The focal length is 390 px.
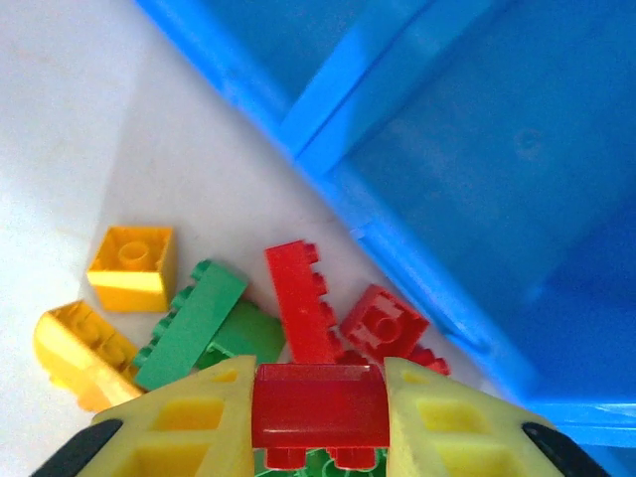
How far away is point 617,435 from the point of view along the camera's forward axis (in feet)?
0.47

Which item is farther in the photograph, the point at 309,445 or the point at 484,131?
the point at 484,131

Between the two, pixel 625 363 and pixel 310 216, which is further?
pixel 310 216

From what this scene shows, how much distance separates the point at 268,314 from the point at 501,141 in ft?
0.53

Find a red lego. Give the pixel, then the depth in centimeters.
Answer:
(320,405), 7.6 centimeters

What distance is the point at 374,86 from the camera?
0.387 feet

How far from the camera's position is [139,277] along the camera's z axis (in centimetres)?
17.3

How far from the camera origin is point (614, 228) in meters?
0.21

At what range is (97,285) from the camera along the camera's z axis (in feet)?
0.57

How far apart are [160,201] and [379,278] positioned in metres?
0.12

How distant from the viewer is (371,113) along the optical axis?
0.407 feet

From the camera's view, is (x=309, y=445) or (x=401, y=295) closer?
(x=309, y=445)

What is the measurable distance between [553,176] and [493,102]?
0.05 meters

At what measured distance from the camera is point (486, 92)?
21.6 cm

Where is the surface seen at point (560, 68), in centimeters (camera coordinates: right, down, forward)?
(14.0, -9.7, 22.0)

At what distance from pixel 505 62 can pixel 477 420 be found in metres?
0.21

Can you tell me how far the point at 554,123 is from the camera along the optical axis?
221mm

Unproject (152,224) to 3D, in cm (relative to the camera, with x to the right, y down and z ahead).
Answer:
(-8.5, -0.8, 20.2)
